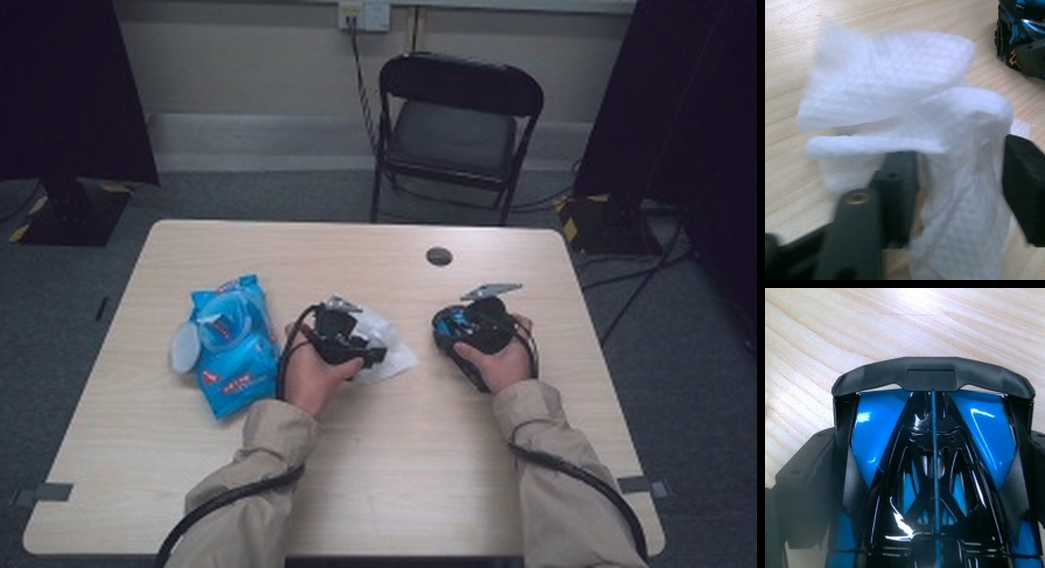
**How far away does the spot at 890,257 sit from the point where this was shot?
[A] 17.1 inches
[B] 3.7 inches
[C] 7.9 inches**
[B] 3.7 inches

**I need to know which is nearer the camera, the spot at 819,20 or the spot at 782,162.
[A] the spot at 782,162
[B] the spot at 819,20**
[A] the spot at 782,162

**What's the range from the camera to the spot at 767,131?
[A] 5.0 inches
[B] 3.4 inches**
[A] 5.0 inches

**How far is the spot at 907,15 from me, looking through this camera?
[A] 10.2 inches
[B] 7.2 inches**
[B] 7.2 inches

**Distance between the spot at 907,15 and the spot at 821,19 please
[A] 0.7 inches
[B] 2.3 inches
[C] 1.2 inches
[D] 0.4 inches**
[B] 2.3 inches

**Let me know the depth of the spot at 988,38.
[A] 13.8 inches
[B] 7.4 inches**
[B] 7.4 inches

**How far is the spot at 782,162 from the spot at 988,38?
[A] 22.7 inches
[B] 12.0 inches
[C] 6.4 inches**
[C] 6.4 inches

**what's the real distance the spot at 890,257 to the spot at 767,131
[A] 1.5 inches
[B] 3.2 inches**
[B] 3.2 inches

